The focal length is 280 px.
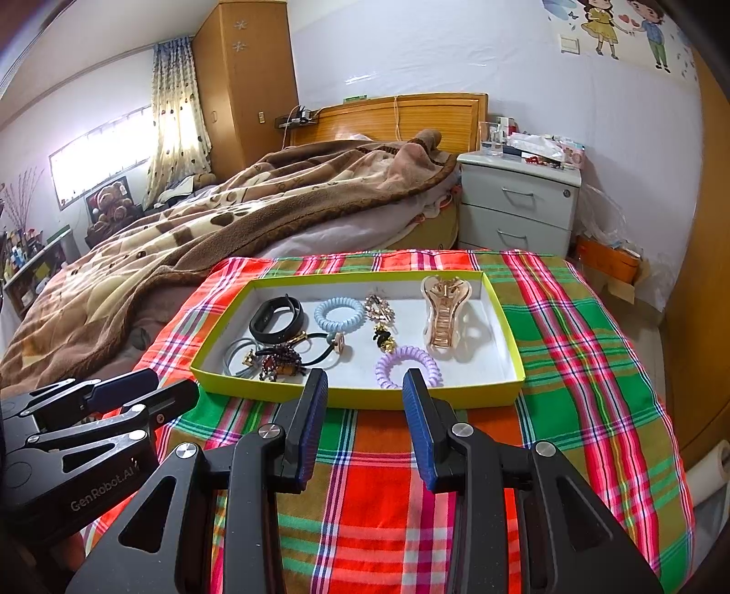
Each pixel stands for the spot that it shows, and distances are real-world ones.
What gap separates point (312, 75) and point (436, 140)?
1.367 metres

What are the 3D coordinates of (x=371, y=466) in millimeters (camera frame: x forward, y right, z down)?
(170, 6, 109)

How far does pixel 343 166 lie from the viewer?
3.450 feet

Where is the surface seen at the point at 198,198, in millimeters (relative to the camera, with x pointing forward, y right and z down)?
(1393, -992, -654)

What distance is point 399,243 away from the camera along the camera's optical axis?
2.486 ft

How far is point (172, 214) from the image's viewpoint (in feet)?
3.560

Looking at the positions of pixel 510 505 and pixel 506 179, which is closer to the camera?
pixel 510 505

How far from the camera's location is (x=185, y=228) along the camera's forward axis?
75.0 centimetres

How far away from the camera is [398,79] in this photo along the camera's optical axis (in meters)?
1.185

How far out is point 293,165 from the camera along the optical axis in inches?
46.82

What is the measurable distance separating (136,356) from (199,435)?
1.133ft

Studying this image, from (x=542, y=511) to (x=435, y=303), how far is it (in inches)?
8.03

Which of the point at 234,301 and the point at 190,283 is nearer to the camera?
the point at 234,301

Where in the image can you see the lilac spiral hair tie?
(408,366)

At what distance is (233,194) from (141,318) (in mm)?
747

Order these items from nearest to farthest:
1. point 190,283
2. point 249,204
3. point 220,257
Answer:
point 190,283 < point 220,257 < point 249,204

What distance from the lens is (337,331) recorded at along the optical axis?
277mm

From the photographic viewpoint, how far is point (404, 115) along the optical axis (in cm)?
117.1
